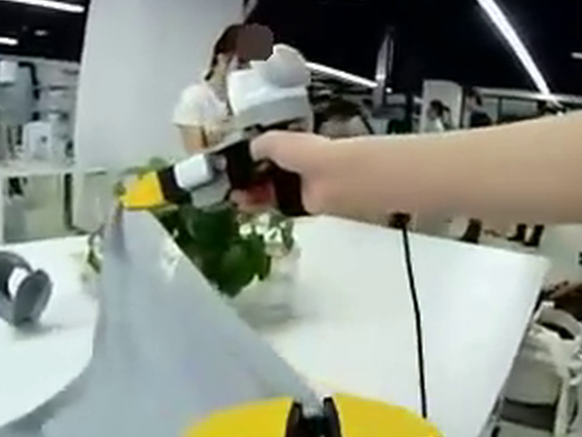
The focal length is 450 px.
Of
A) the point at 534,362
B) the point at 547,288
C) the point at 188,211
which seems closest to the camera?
the point at 188,211

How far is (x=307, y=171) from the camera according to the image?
34.8 centimetres

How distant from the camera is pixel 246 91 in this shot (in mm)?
369

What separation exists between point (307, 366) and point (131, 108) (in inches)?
119.38

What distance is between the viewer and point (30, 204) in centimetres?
371.0

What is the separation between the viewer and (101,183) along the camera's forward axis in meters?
3.214

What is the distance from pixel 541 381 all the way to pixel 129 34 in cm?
355.2

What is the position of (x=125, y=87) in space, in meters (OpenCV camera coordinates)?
(-1.330, -1.014, 3.253)

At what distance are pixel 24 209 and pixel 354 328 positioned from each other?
3681 millimetres

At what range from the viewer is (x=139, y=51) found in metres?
3.184

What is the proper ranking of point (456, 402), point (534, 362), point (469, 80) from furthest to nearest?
1. point (469, 80)
2. point (534, 362)
3. point (456, 402)

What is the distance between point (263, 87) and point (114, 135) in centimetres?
333.7

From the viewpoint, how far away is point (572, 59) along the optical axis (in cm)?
483.5

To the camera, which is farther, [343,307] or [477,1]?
[477,1]

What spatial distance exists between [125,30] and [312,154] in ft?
11.711

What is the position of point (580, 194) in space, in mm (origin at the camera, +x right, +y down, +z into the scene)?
(191, -14, 249)

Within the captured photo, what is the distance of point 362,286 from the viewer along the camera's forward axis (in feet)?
3.509

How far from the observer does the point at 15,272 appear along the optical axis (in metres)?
0.772

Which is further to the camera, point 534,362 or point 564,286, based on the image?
point 564,286

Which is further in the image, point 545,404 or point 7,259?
point 545,404

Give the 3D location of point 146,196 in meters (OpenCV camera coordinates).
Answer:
(-0.129, -0.018, 0.381)

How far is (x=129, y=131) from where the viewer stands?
3233mm

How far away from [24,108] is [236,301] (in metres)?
6.180
